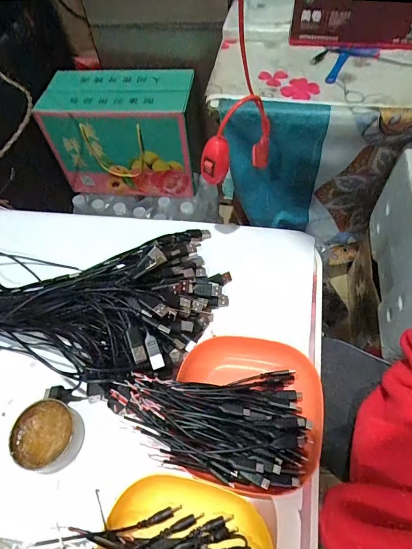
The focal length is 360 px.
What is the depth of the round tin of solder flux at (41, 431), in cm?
36.4
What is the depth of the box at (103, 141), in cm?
85.5
